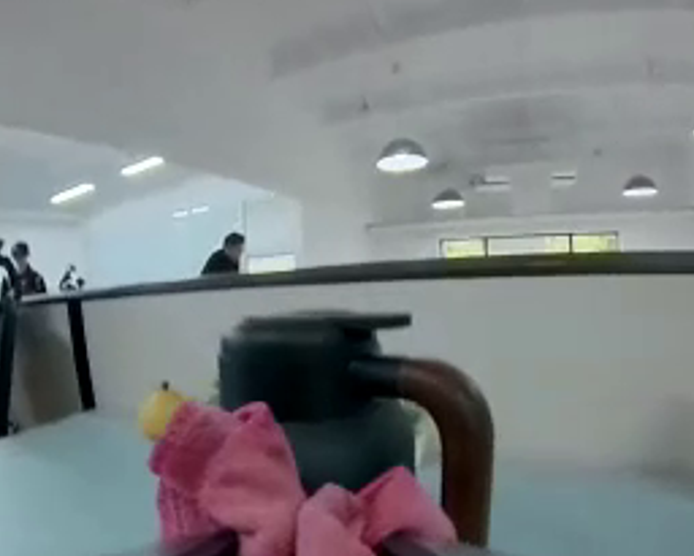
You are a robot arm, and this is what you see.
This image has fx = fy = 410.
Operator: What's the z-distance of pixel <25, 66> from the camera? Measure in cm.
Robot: Around 199.1 centimeters.
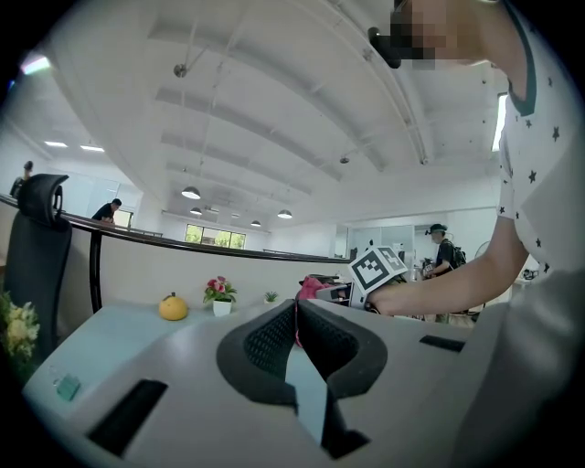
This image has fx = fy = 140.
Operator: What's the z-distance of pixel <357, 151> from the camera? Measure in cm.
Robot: Around 275.1 centimeters.
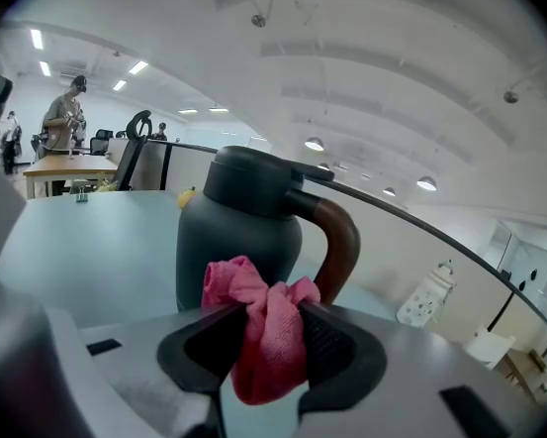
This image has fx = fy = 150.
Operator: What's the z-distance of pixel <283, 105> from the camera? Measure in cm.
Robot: Around 373.0 centimeters.
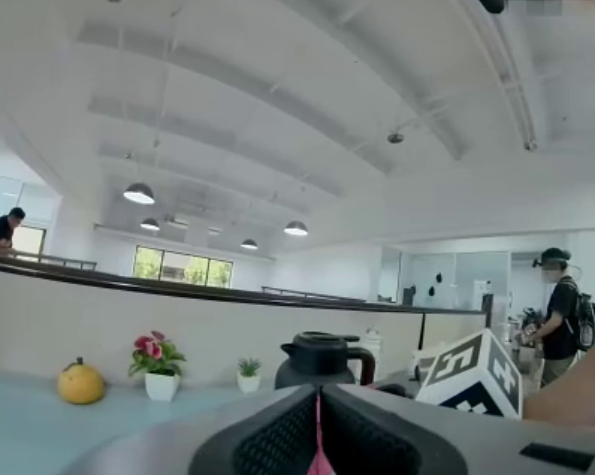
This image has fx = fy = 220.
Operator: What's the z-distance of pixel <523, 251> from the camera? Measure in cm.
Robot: Around 335.2 centimeters.
